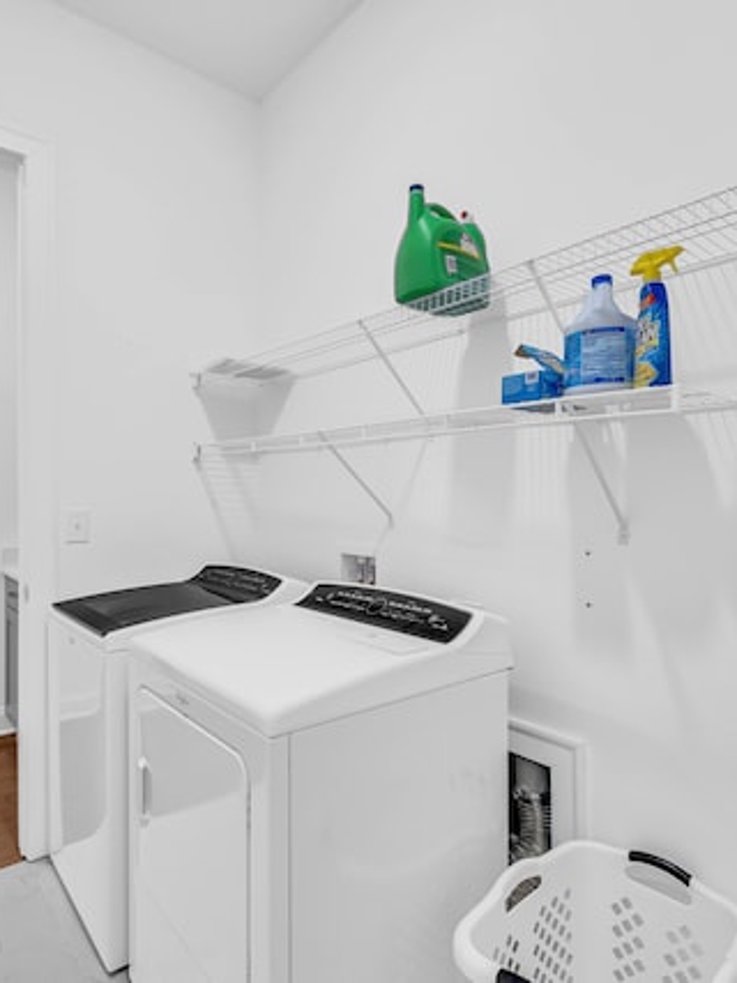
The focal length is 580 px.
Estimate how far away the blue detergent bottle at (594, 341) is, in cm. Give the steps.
Endpoints: (601, 273), (600, 391)
True span ≈ 21.8 cm
Span in pixels = sqrt((601 - 600)^2 + (391 - 273)^2) = 118 px
Depth = focal length * true span / span in pixels = 580 * 21.8 / 118 = 107.2 cm
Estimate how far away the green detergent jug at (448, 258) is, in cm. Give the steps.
Endpoints: (421, 184), (421, 312)
True span ≈ 32.6 cm
Span in pixels = 312 - 184 = 128 px
Depth = focal length * true span / span in pixels = 580 * 32.6 / 128 = 147.7 cm
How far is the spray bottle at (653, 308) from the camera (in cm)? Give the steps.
Endpoints: (658, 247), (645, 386)
True span ≈ 26.1 cm
Span in pixels = sqrt((658 - 645)^2 + (386 - 247)^2) = 140 px
Depth = focal length * true span / span in pixels = 580 * 26.1 / 140 = 108.1 cm
